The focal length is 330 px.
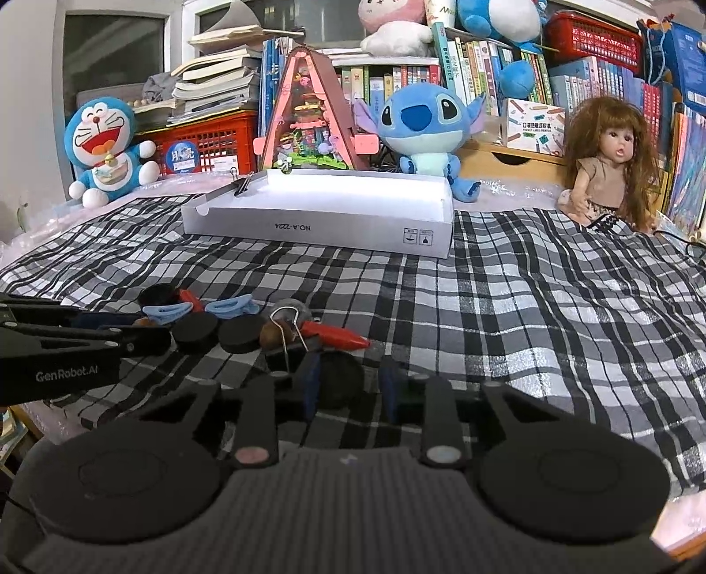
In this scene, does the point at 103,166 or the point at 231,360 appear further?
the point at 103,166

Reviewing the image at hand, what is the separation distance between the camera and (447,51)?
49.1 centimetres

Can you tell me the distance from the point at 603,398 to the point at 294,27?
1.04 meters

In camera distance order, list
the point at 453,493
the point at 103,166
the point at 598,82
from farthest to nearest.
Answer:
the point at 103,166, the point at 598,82, the point at 453,493

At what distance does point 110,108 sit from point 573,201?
883mm

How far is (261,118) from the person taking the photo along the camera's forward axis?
1.942 feet

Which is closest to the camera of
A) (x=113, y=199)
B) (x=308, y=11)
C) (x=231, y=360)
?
(x=231, y=360)

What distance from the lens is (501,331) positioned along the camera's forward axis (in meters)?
0.20

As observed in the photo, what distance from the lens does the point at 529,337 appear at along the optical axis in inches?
7.41

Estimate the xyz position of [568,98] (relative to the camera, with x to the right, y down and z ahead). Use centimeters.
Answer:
(41.1, -34.4, 44.5)

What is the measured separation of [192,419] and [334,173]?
0.48 meters

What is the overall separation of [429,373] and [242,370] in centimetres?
10.6

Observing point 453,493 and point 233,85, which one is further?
point 233,85

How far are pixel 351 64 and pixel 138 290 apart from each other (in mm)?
537

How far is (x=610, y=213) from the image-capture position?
1.356 ft

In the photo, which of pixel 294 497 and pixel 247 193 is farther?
pixel 247 193

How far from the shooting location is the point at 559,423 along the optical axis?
2.27 inches

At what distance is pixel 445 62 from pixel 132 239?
60.3 centimetres

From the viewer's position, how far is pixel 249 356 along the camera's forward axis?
0.608ft

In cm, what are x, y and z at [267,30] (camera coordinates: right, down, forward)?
(-17.2, -52.5, 52.6)

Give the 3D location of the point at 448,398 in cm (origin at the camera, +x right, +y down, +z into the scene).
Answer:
(2.6, 3.1, 8.0)

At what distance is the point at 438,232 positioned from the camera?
28.3cm

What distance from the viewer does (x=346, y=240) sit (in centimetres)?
30.6
